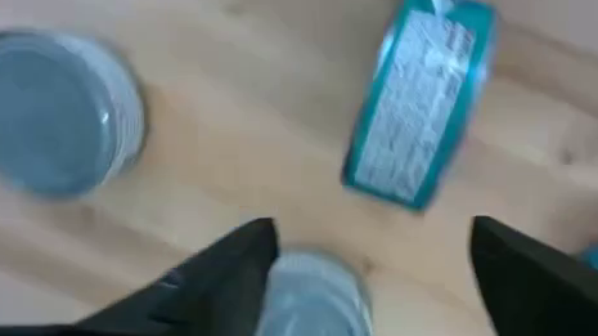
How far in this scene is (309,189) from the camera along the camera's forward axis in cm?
23.1

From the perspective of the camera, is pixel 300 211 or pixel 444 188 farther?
pixel 300 211

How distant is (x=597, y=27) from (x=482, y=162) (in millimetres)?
79

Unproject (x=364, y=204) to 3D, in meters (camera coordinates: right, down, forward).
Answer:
(0.036, 0.019, 0.226)

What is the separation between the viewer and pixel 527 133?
19.5 cm

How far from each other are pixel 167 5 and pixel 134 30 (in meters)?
0.023

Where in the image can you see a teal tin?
(419,95)

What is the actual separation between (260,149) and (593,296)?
18.4 centimetres

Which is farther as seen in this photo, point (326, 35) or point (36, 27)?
point (36, 27)

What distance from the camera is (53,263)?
11.29 inches

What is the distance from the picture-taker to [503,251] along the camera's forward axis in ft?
0.279

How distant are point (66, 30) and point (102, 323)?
22.0 cm

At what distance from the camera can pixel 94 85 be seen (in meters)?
0.210

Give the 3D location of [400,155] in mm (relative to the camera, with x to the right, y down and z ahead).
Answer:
(32, -4, 128)

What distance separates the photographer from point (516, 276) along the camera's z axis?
8.1 cm

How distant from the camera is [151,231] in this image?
0.859 feet

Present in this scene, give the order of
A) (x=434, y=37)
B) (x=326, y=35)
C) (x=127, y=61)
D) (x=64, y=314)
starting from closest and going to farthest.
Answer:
(x=434, y=37) < (x=326, y=35) < (x=127, y=61) < (x=64, y=314)

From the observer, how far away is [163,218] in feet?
0.843
